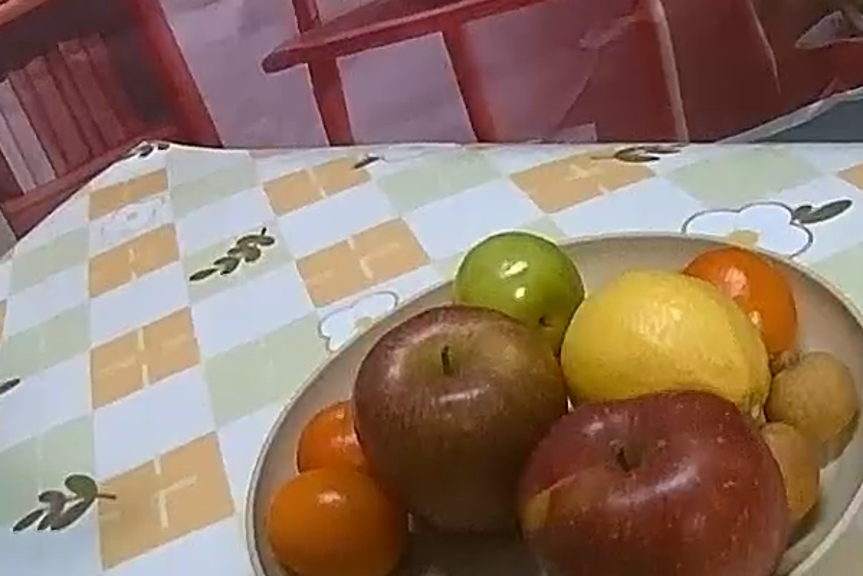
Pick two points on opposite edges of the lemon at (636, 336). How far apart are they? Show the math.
Physical span ~ 5.6 cm
Edge pixels: (567, 332), (764, 345)
Apparent span = sqrt((764 - 567)**2 + (345 - 332)**2) = 197 px
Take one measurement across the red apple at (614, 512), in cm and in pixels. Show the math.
Physical span ~ 6.2 cm
Edge pixels: (522, 526), (783, 488)
Apparent span = sqrt((783 - 522)**2 + (526 - 488)**2) = 264 px
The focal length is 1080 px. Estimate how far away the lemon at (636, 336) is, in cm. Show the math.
Depth = focal length * physical span / apparent span = 1080 * 5.6 / 197 = 30.7 cm
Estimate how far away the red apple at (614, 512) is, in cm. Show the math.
Depth = focal length * physical span / apparent span = 1080 * 6.2 / 264 = 25.4 cm
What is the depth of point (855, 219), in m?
0.417
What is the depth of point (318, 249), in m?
0.507
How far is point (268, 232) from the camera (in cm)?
53.7
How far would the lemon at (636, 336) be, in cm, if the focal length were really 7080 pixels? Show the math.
Depth = focal length * physical span / apparent span = 7080 * 5.6 / 197 = 201.3 cm
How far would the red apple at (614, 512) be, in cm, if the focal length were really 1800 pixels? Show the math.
Depth = focal length * physical span / apparent span = 1800 * 6.2 / 264 = 42.3 cm
